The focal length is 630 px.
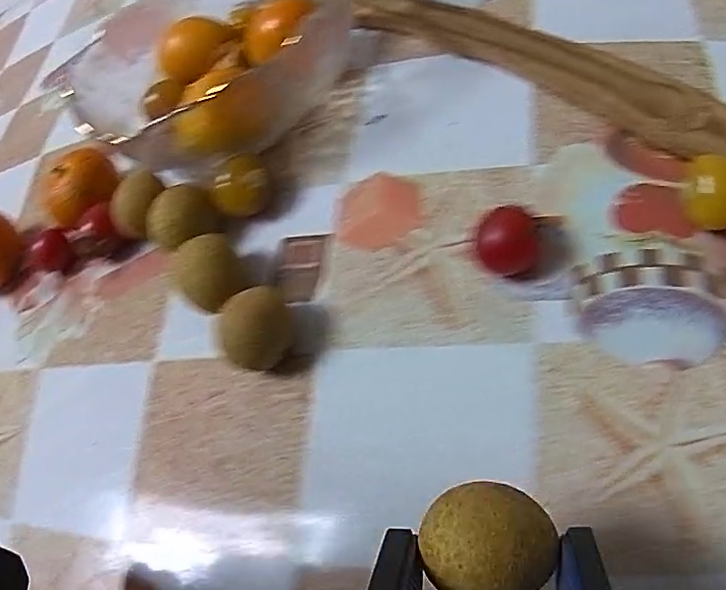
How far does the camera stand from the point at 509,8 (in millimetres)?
242

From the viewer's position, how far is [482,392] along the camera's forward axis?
168mm

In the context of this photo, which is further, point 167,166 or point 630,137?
point 167,166

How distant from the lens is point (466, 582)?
101 millimetres

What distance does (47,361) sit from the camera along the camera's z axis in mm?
241

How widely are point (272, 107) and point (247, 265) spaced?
0.057 metres

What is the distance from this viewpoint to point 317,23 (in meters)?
0.205

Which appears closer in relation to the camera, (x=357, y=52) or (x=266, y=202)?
(x=266, y=202)

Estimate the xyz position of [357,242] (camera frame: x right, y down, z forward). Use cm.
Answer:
(-0.2, -1.7, 20.8)

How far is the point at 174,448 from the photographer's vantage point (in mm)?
197

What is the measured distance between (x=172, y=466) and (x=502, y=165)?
14.6 cm

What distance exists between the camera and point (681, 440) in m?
0.142

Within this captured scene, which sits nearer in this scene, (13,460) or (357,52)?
(13,460)

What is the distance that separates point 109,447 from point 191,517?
0.047 m

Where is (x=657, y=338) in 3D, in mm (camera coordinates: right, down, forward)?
(80, 10, 157)

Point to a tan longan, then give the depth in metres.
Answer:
[488,545], 0.101 metres

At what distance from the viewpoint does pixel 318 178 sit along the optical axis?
228 millimetres

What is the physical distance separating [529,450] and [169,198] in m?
0.151
